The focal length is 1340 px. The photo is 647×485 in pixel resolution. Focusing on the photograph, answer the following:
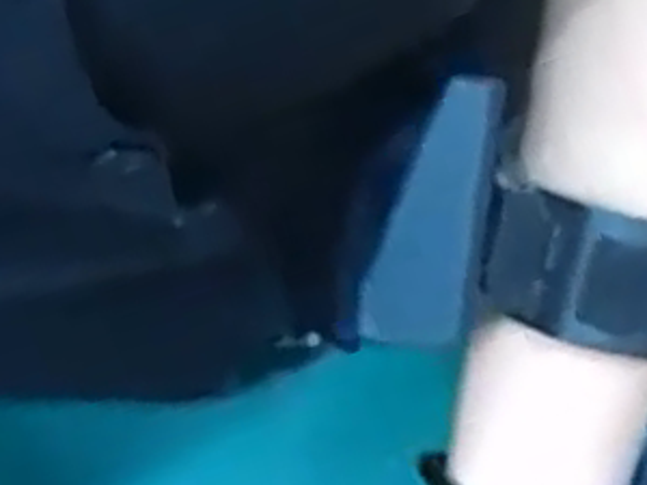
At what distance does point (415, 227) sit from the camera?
0.333m

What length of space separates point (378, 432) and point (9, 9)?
0.341m

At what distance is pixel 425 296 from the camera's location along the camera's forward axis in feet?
1.093

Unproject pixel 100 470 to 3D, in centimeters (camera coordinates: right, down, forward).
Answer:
(-8.8, 9.1, 54.3)

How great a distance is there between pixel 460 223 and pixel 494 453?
63 millimetres

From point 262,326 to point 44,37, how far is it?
9.24 inches

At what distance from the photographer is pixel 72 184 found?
0.270m

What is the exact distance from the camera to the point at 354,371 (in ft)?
1.794

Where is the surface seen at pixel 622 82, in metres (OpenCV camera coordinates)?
(0.074, -0.040, 0.333)

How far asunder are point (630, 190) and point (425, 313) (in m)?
0.060

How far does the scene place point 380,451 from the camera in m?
0.536

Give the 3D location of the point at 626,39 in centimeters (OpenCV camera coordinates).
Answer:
(7.5, -5.0, 33.2)

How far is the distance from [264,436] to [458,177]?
0.240m

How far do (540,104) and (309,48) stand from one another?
105 millimetres

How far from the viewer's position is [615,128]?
33.4 centimetres

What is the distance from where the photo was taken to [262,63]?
25.6 centimetres

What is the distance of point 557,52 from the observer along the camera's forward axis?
343mm

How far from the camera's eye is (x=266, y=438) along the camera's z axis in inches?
21.48
